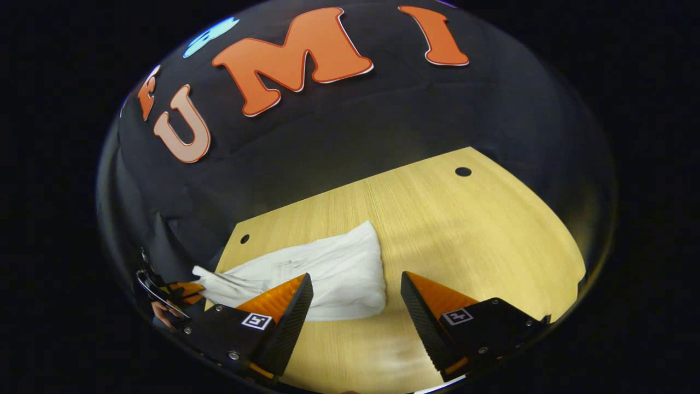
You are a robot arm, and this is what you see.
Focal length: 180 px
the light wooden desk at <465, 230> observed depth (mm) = 347
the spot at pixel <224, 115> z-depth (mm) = 380
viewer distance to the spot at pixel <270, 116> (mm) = 423
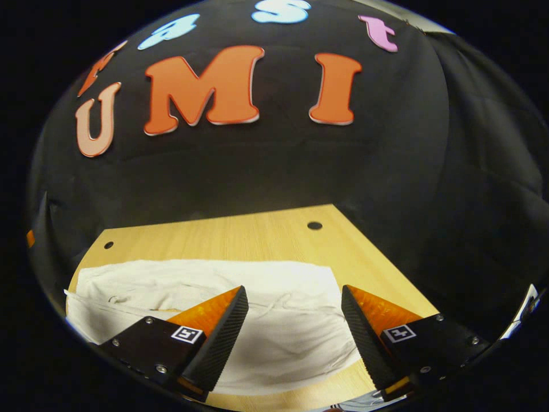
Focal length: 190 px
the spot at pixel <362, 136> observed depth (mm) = 569
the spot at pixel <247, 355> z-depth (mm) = 229
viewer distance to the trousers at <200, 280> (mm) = 424
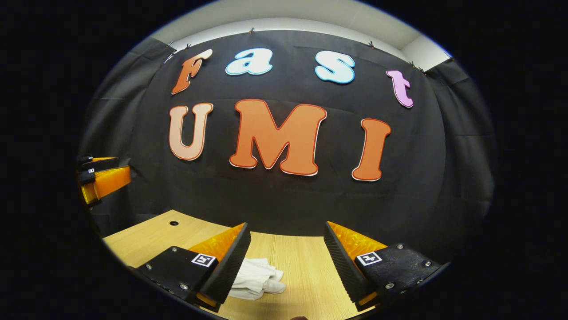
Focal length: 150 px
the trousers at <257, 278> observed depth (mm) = 362
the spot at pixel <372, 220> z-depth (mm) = 602
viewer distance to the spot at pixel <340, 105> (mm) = 503
